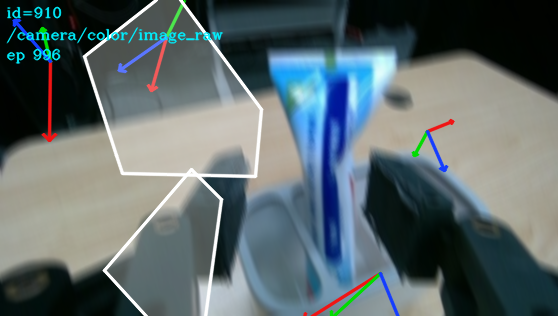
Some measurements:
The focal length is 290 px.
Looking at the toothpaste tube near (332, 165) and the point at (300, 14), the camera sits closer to the toothpaste tube near (332, 165).
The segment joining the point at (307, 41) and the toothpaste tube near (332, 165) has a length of 2.11 m.
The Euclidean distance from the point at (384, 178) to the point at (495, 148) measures 0.39 m.
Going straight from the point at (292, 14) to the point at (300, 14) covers 0.05 m.
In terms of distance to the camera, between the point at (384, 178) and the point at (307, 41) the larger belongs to the point at (307, 41).
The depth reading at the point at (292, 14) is 1.57 m.
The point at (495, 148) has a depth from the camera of 0.39 m.
